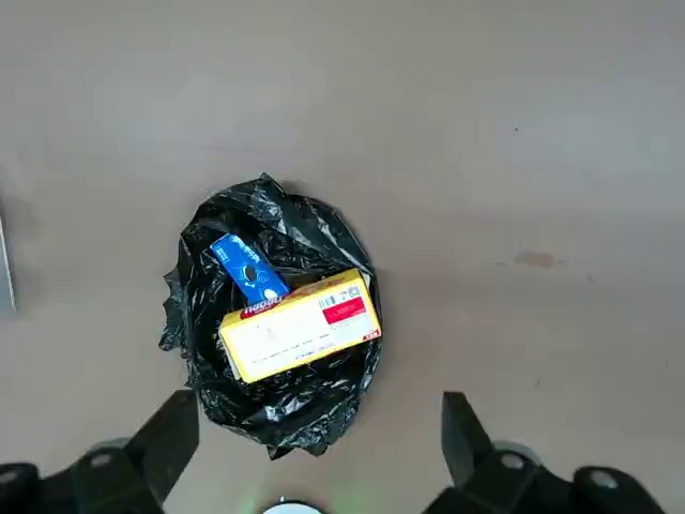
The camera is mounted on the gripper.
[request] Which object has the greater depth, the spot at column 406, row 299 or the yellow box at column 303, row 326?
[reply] The spot at column 406, row 299
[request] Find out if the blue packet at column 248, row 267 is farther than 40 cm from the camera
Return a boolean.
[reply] True
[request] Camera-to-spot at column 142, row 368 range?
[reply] 66.9 cm
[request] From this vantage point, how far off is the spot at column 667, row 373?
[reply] 65.9 cm
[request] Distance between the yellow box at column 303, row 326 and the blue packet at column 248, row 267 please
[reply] 10.8 cm
